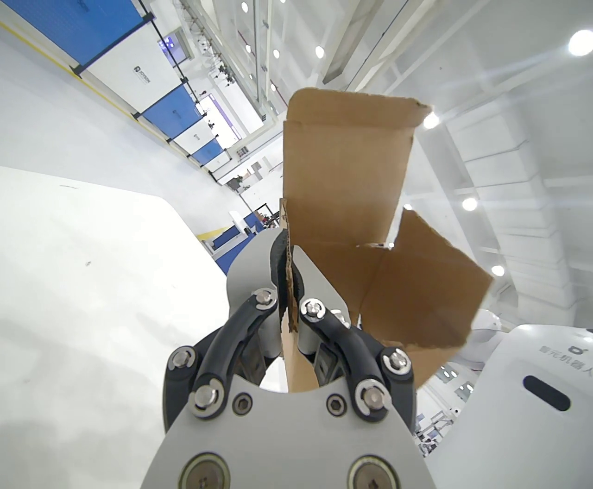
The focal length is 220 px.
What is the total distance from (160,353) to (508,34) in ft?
15.91

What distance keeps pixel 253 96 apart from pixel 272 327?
310.98 inches

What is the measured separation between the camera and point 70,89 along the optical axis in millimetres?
2028

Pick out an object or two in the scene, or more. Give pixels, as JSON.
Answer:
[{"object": "carton", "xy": [343, 186]}]

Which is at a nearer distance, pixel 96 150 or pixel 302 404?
pixel 302 404

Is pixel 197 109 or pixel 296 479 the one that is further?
pixel 197 109

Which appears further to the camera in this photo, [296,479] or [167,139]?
[167,139]

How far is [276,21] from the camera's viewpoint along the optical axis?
15.140 ft

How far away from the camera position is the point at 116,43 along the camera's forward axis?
2.36m

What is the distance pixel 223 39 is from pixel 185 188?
484.1cm

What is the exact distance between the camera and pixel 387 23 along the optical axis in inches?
138.77

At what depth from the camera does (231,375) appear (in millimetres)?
67

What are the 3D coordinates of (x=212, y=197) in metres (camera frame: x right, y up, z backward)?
(-1.765, 1.211, -5.183)

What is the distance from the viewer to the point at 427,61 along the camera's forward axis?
11.838 ft

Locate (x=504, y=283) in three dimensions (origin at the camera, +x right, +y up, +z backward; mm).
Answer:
(4724, -728, -4585)

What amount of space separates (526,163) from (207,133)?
19.952ft

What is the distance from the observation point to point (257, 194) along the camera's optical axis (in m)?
7.03

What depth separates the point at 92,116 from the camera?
7.156ft
